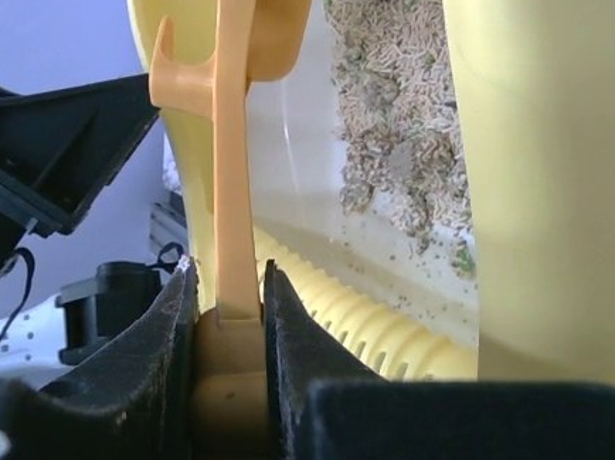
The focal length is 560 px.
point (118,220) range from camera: 0.744 m
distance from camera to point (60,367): 0.438 m
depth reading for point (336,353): 0.091 m
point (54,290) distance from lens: 0.725 m
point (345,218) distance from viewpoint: 0.368 m
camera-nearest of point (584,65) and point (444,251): point (584,65)
